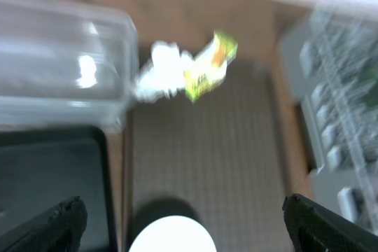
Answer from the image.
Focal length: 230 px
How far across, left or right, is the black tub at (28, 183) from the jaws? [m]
left by 0.205 m
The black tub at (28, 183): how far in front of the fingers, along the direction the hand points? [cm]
16.3 cm
